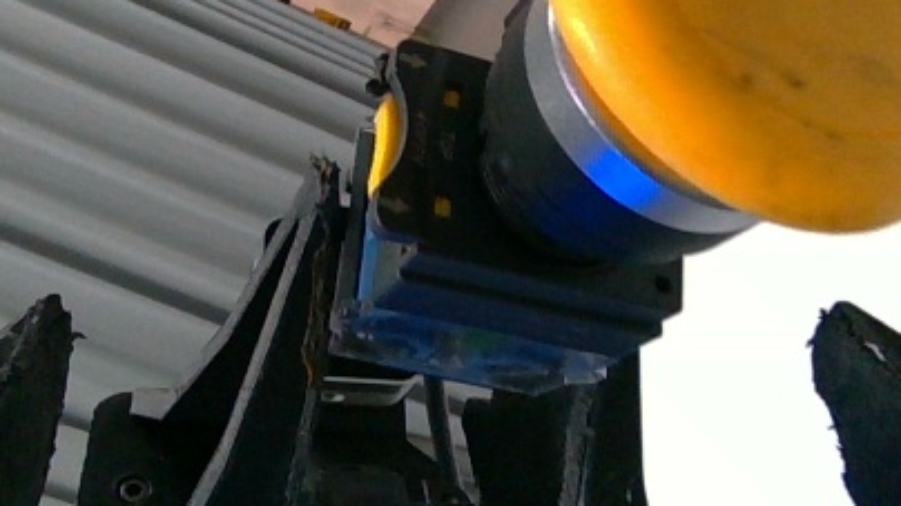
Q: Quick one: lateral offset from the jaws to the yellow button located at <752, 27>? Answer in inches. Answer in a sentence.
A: The lateral move that lines the hand up with the yellow button located at <752, 27> is 0.8 inches to the right.
